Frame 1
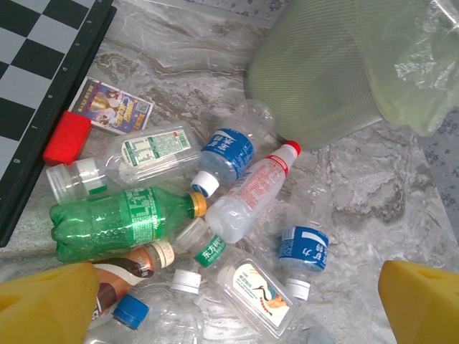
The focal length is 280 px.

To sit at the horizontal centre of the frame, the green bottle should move right.
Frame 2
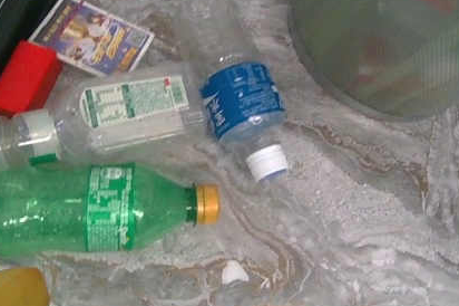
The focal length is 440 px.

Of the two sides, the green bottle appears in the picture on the left.
